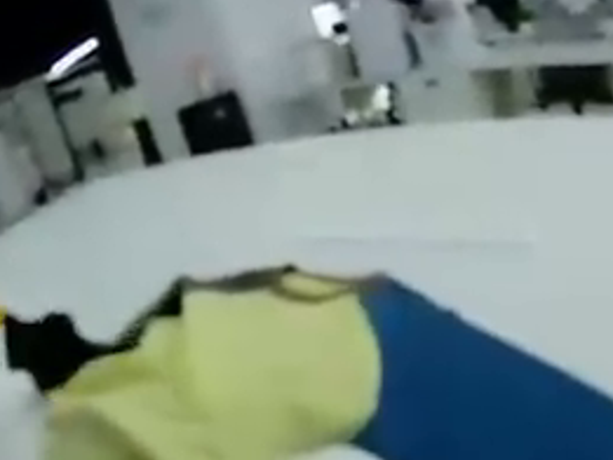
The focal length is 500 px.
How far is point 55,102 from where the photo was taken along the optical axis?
216.94 inches

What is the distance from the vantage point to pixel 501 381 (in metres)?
0.316

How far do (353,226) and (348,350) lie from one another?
11.34 inches

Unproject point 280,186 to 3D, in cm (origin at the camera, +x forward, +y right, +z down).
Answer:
(95.6, -5.0, -8.5)

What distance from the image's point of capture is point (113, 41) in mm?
3213

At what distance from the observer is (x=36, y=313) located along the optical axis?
69.9 cm

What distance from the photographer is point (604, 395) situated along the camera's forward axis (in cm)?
27.0

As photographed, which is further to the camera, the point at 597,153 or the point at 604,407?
the point at 597,153

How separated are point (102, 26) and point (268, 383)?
3.588 m

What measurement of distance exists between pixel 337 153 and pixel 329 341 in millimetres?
738

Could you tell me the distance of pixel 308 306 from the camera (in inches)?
18.80

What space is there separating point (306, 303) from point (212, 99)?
2556 millimetres

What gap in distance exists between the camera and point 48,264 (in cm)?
96.0

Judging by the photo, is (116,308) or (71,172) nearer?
(116,308)

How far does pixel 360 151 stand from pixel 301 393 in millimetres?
783

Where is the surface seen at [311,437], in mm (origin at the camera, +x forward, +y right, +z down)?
(310, 4, 139)

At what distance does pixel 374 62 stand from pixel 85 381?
97.42 inches

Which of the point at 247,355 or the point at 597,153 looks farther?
the point at 597,153

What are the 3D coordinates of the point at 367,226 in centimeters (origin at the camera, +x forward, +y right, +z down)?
(64.6, 8.0, -0.5)

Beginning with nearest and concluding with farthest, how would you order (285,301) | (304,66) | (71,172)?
(285,301) < (304,66) < (71,172)

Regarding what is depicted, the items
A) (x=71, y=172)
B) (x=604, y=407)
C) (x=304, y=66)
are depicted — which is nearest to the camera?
(x=604, y=407)

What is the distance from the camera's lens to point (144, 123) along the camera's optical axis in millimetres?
3510

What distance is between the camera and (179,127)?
3182mm
